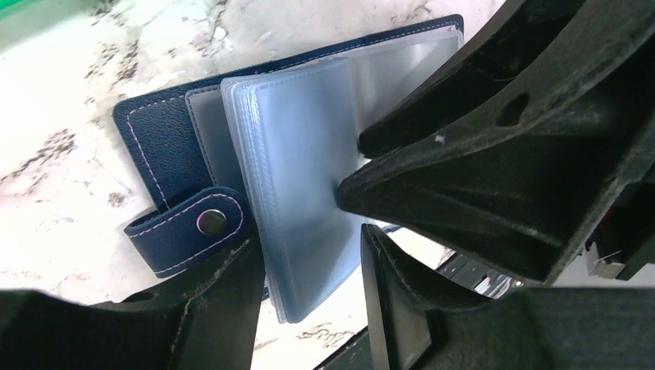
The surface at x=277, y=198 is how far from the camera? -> About 117 millimeters
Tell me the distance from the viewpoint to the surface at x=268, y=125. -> About 108 millimeters
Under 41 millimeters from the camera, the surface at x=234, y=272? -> No
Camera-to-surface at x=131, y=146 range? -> About 116 millimeters
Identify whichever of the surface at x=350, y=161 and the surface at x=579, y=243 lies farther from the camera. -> The surface at x=350, y=161
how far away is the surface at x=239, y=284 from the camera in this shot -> About 100 millimeters
